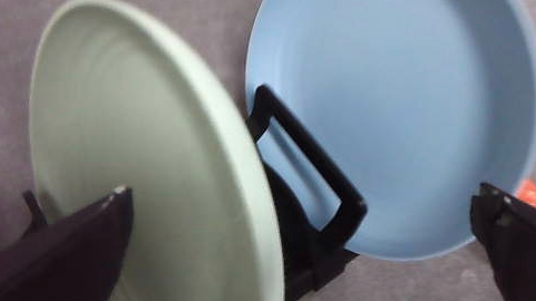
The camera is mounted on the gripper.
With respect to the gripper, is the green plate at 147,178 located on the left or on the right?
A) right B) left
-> B)
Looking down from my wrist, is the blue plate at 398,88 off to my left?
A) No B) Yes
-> A)
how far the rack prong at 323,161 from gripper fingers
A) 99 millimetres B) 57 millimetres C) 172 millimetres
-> C)
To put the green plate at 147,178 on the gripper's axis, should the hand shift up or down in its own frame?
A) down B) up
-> A)
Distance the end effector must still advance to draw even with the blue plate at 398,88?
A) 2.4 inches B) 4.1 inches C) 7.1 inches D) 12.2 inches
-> C)
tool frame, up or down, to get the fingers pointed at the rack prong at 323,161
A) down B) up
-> A)
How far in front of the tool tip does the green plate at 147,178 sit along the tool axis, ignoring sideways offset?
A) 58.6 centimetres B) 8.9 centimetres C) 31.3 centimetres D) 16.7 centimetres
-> B)
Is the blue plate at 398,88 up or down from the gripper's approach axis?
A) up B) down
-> B)
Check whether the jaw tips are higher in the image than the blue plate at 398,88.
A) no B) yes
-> A)
